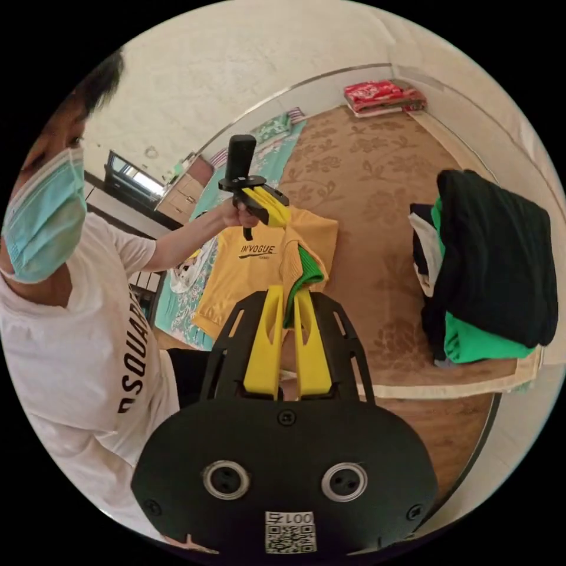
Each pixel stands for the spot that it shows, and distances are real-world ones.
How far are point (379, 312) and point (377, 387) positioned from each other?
18.3 cm

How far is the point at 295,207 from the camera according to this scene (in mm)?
669

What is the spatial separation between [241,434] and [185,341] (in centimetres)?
94.4

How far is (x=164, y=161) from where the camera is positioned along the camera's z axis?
5.192ft

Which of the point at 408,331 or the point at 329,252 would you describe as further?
the point at 329,252

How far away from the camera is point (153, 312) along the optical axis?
270.3cm

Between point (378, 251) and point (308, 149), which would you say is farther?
point (308, 149)

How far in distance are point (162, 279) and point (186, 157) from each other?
2.344m

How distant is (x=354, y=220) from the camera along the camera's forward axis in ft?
1.631

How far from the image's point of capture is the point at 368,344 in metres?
0.366

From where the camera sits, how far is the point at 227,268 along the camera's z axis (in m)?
0.757

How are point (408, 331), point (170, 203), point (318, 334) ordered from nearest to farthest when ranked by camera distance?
point (318, 334) < point (408, 331) < point (170, 203)

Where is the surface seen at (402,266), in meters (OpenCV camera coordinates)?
(0.317, -0.059, 0.374)

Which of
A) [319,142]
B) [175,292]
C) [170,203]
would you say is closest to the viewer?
[319,142]

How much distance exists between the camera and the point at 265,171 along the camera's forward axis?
0.948 m

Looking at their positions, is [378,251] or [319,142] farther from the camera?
[319,142]

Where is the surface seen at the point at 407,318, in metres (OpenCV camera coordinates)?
(0.298, 0.073, 0.332)

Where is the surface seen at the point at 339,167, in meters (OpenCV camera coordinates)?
(0.251, -0.555, 0.616)

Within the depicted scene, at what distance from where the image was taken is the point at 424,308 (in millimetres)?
310

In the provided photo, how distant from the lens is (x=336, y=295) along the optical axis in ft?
1.503

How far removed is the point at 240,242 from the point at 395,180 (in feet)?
2.380

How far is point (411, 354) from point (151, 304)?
385.6 centimetres

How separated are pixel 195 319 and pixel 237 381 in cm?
81.0
